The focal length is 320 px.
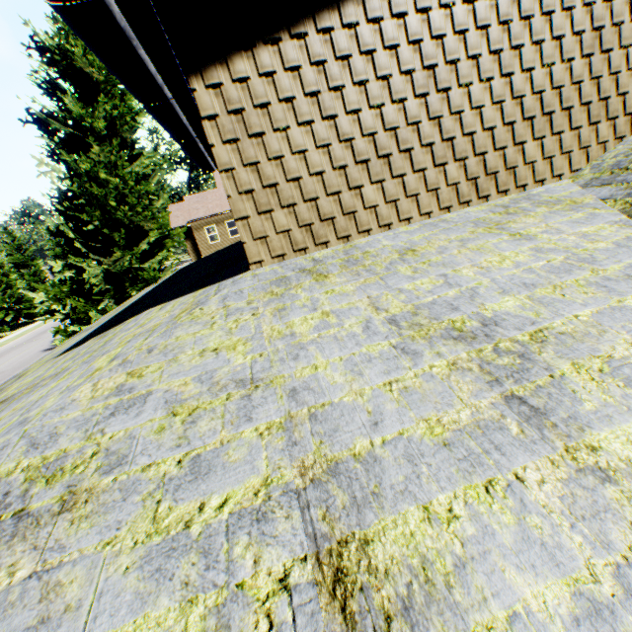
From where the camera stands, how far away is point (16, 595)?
140 centimetres

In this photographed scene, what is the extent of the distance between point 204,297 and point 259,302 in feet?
3.46

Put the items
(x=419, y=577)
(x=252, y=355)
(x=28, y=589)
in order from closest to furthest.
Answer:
(x=419, y=577), (x=28, y=589), (x=252, y=355)

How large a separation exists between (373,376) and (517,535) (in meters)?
1.06

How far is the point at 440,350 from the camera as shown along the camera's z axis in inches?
86.0

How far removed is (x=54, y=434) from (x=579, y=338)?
363 centimetres

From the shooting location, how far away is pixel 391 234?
172 inches

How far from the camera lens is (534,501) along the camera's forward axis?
1.30 m

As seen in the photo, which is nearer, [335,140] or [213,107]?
[213,107]

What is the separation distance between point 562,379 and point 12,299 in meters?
46.2

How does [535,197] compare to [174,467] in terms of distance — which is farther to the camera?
[535,197]

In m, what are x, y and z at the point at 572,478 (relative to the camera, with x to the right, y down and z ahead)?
(1.09, 0.69, 1.34)

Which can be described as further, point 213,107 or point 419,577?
point 213,107

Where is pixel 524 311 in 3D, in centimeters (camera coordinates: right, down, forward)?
(156, -3, 235)

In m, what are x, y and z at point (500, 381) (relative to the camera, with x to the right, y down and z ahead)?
(1.08, 0.38, 1.85)

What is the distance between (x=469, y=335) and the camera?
225 centimetres

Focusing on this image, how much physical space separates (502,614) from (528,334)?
5.32ft

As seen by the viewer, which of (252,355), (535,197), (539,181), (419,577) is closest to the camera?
(419,577)

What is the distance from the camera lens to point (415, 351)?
2.23m

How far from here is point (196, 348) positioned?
2885 millimetres

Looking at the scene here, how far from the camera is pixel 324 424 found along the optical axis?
1.85 metres

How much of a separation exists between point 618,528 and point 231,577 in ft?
4.91

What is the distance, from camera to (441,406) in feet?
5.87
